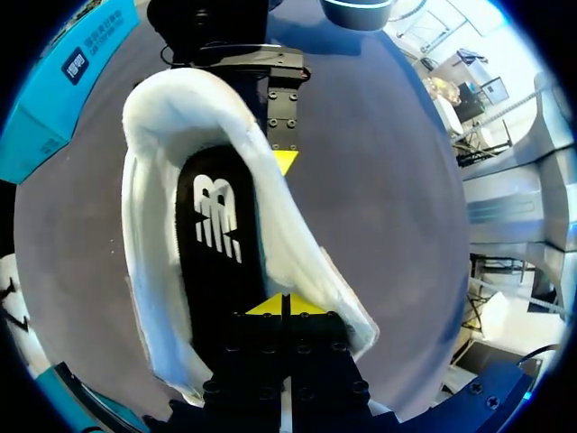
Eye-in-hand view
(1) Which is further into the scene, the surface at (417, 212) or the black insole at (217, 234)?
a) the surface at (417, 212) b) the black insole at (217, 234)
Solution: a) the surface at (417, 212)
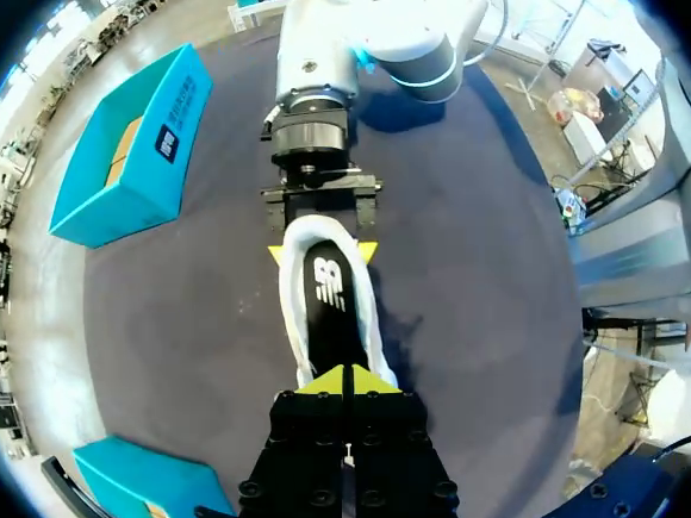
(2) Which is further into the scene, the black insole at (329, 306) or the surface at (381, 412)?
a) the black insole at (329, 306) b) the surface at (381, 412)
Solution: a) the black insole at (329, 306)
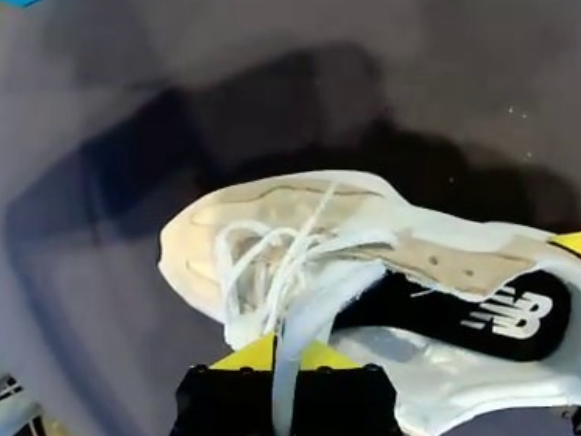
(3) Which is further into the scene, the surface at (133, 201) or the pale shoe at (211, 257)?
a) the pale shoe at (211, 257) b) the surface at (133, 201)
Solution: b) the surface at (133, 201)
